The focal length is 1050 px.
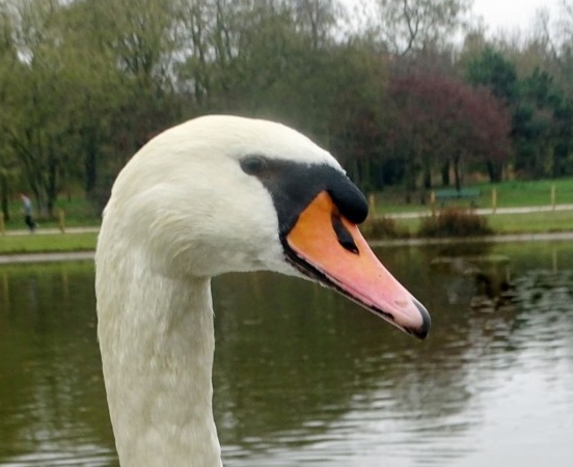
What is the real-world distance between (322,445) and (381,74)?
1425 inches

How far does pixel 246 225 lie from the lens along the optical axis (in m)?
2.12

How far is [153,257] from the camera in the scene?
215 cm

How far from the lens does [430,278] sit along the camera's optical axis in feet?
67.8

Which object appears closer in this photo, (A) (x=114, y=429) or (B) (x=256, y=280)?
(A) (x=114, y=429)

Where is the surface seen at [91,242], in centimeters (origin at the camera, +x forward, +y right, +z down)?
(3269, -606, 27)

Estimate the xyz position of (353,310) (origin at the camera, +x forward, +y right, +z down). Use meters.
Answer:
(17.45, 1.11, 1.28)

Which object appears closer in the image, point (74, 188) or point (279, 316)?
point (279, 316)

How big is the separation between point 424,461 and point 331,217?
6722 mm

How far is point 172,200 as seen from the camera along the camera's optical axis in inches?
83.5

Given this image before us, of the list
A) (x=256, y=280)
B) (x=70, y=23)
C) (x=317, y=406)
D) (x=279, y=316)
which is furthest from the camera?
(x=70, y=23)

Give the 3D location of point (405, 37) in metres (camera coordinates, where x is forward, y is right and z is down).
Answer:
(52.26, 5.88, -9.69)

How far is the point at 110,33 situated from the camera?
130ft

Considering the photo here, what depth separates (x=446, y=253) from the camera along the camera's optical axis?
85.0ft

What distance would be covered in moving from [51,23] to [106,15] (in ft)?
7.27

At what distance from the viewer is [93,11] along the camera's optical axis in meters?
39.4

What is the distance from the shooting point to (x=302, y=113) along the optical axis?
40189mm

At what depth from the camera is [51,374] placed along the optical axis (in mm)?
12863

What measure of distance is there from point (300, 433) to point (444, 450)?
55.4 inches

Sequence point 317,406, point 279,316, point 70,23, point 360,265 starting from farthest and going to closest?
1. point 70,23
2. point 279,316
3. point 317,406
4. point 360,265

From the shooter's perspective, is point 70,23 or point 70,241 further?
point 70,23

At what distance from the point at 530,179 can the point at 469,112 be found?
917cm

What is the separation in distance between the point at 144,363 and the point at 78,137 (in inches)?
1516
